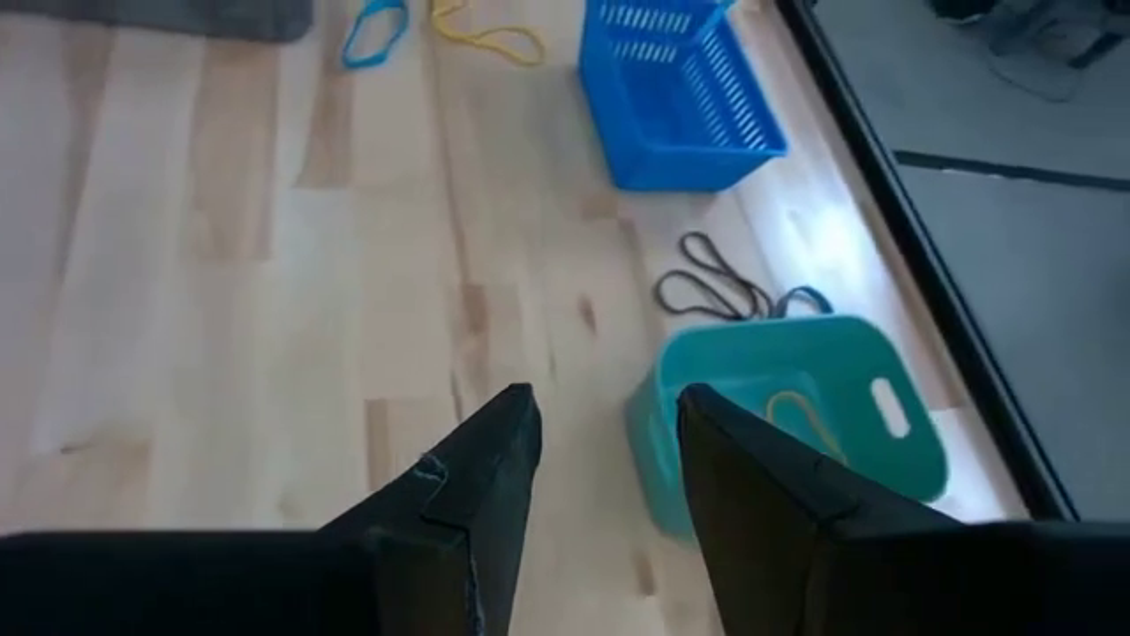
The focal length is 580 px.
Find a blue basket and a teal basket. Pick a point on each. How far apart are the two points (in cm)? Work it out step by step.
Blue basket: pixel (689, 131), depth ≈ 43.8 cm
Teal basket: pixel (821, 355), depth ≈ 34.0 cm
Difference in the image plane ≈ 17.4 cm
Depth difference = 43.8 - 34.0 = 9.8 cm
Total distance = sqrt(difference in the image plane^2 + depth difference^2) = sqrt(17.4^2 + 9.8^2) = 20.0 cm
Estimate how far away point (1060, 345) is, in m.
1.771
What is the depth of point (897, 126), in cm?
208.6
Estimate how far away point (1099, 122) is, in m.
2.557
